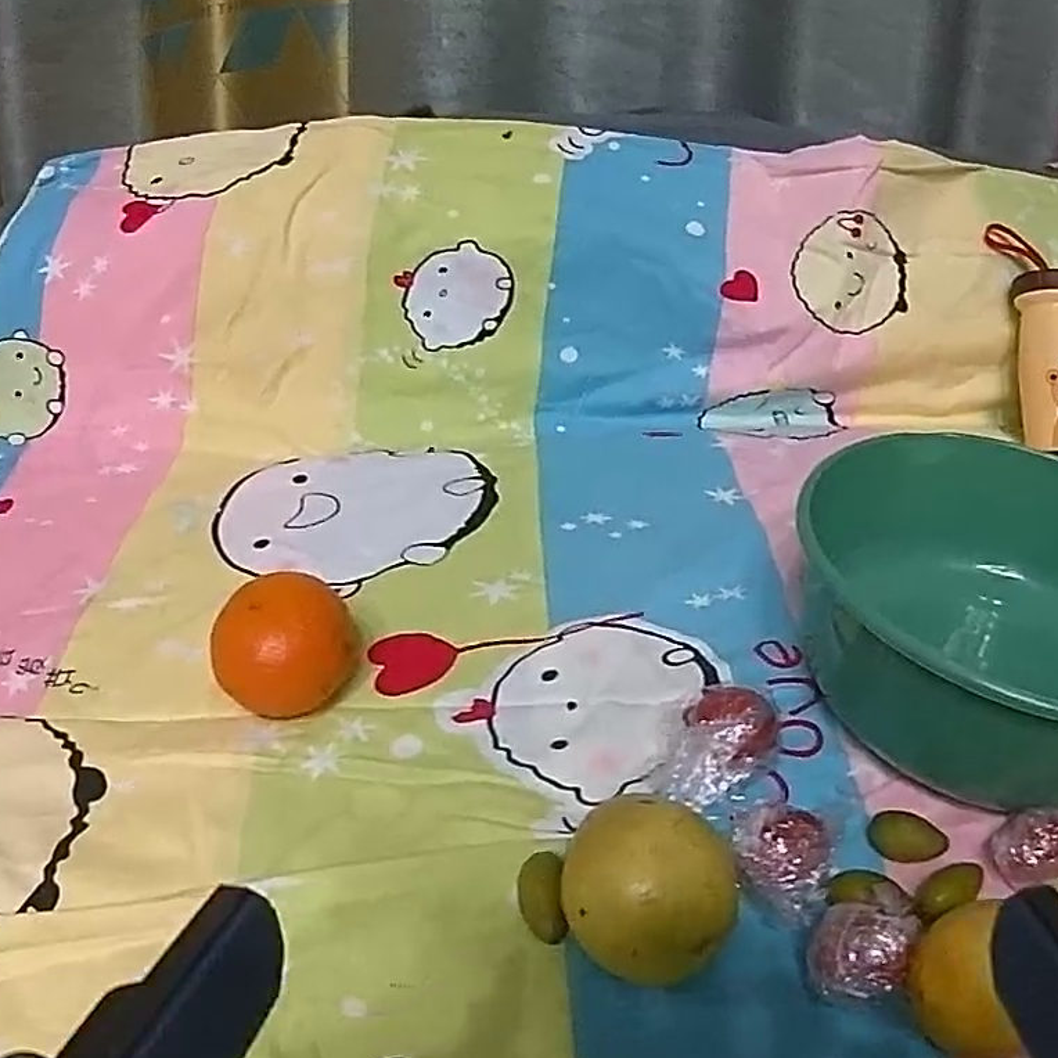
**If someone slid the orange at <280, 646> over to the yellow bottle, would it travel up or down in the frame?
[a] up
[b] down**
a

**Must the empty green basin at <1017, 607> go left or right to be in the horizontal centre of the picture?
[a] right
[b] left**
b

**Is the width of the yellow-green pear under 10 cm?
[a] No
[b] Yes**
b

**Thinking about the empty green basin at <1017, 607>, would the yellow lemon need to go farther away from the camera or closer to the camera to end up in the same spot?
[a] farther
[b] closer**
a

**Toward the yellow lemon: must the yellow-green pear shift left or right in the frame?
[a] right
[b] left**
a

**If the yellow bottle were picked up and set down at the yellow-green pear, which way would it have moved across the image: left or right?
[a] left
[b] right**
a

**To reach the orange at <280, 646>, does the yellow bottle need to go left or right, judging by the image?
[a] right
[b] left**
b

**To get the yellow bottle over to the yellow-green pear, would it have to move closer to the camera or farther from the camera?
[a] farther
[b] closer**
b

